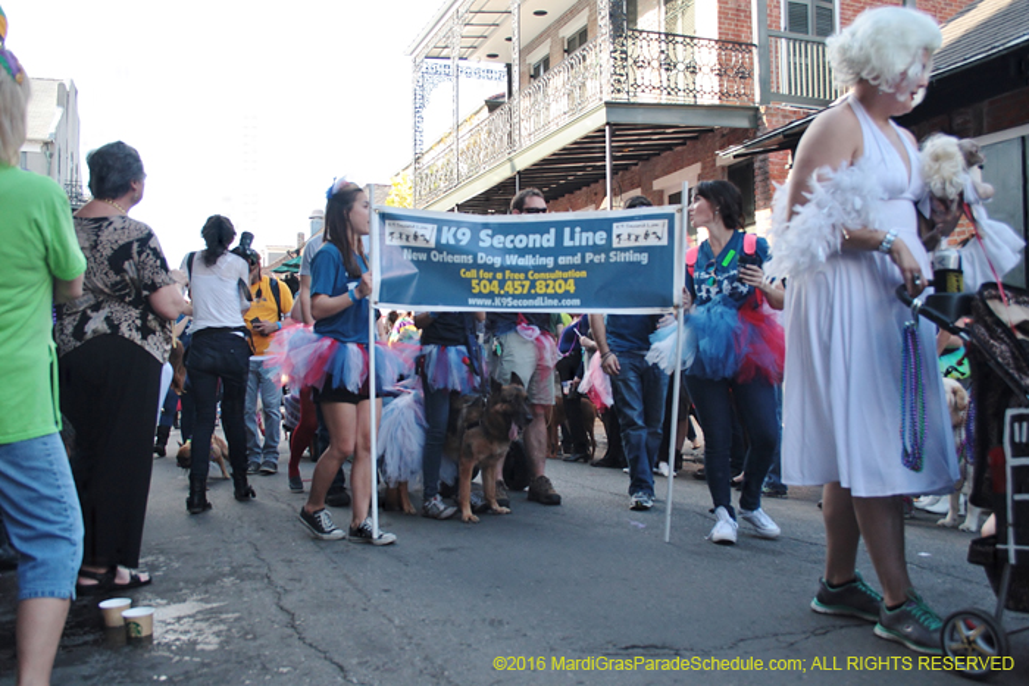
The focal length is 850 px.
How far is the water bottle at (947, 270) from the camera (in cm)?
310.9
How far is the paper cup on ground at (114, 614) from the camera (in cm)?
339.6
